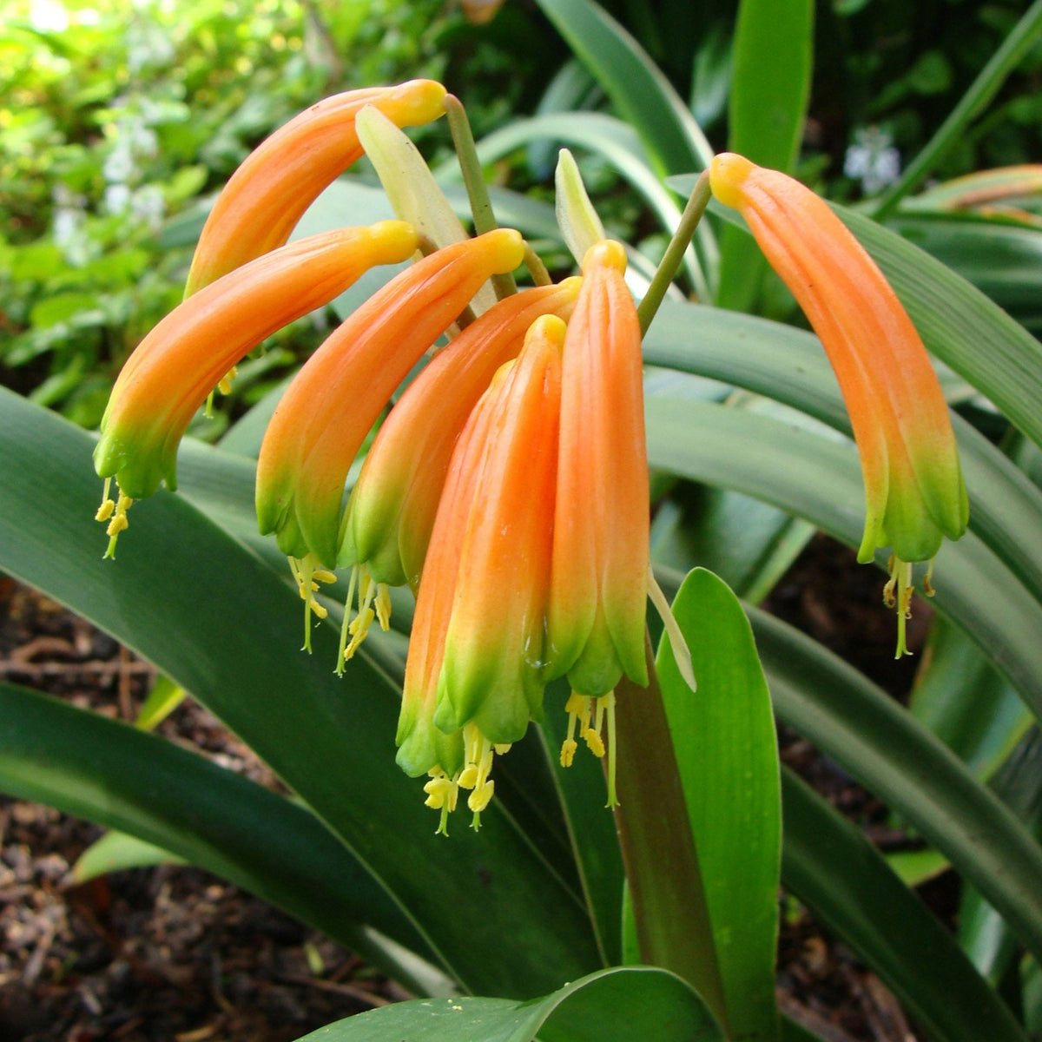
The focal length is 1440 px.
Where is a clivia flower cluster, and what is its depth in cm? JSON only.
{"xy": [476, 437], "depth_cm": 14.7}
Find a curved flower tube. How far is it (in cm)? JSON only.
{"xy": [485, 583], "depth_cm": 14.0}
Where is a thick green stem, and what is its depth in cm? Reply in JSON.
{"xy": [662, 844], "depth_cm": 17.5}
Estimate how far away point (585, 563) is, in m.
0.14
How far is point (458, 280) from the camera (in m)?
0.16
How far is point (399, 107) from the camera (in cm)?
17.4
